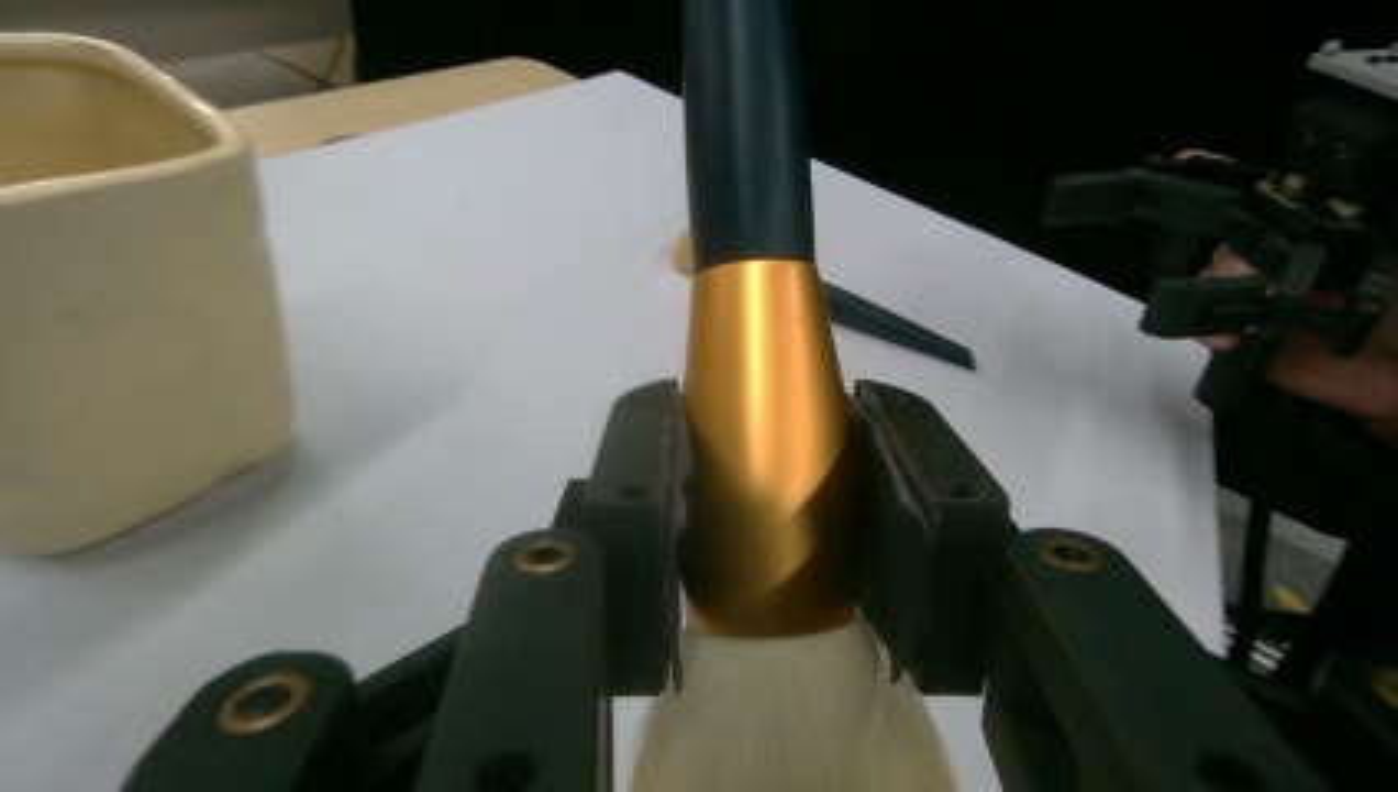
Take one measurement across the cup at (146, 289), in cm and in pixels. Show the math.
Actual size ≈ 12.6 cm
Endpoints: (146, 61), (146, 519)
Size in the image = 519 − 61 = 458 px
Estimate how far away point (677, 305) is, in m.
0.366
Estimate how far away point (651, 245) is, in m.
0.405
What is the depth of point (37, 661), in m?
0.177
